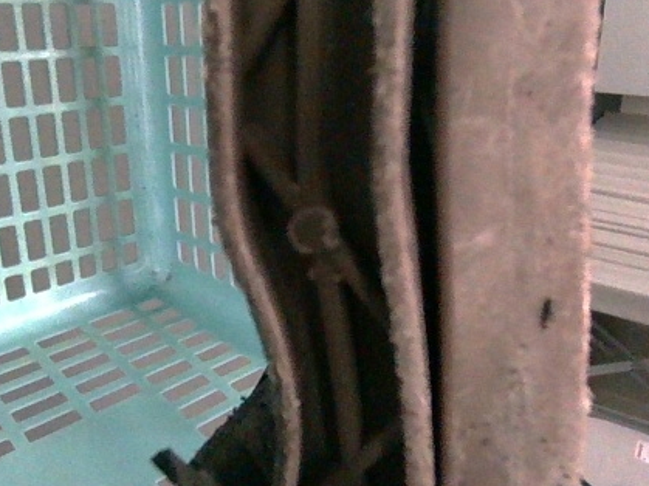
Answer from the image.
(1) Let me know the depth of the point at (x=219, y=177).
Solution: Approx. 79 mm
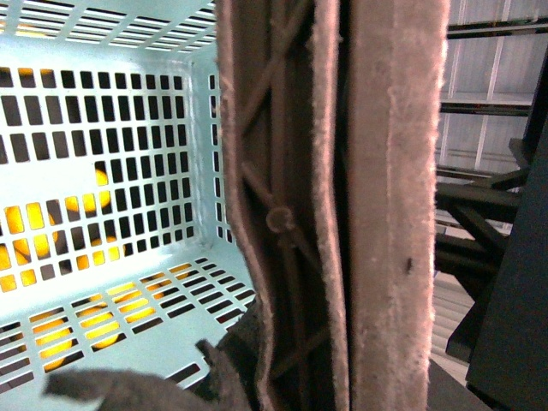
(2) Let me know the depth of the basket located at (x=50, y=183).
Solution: Approx. 277 mm
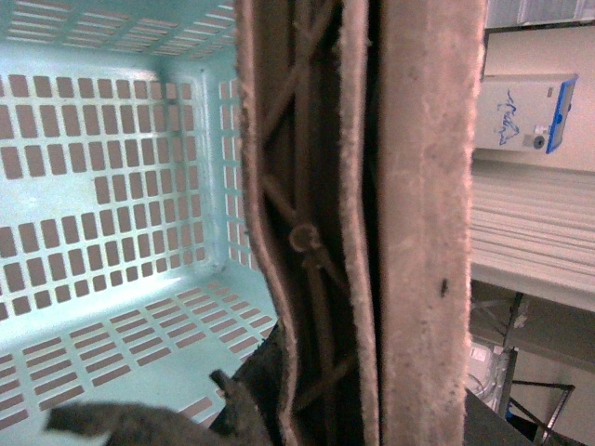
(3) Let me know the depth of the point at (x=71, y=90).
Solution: Approx. 264 mm
